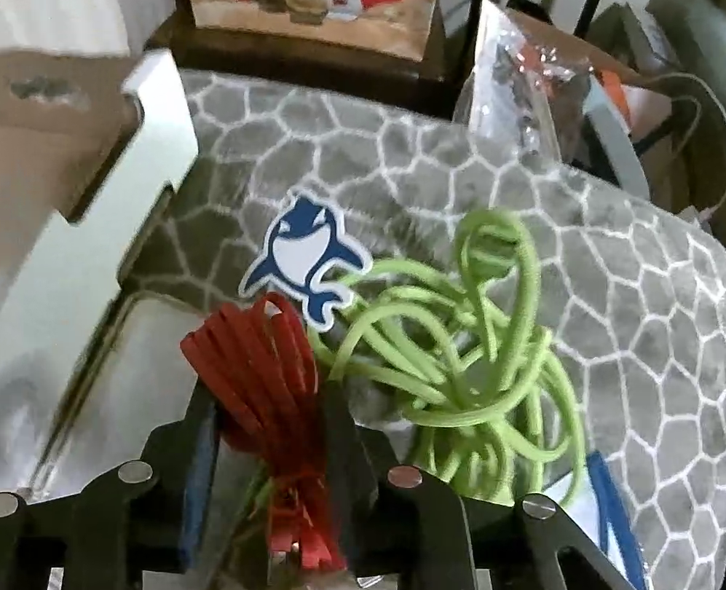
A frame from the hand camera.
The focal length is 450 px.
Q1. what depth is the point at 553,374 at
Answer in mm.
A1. The camera is 155 millimeters from the point at 553,374.

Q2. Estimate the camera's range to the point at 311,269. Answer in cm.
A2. Depth: 17.0 centimeters.

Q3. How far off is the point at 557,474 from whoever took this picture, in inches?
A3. Roughly 6.5 inches.

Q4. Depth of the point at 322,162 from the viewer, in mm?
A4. Looks like 208 millimeters.

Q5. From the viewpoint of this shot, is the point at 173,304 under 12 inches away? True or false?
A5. True.

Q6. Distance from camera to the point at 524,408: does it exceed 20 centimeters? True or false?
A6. False.

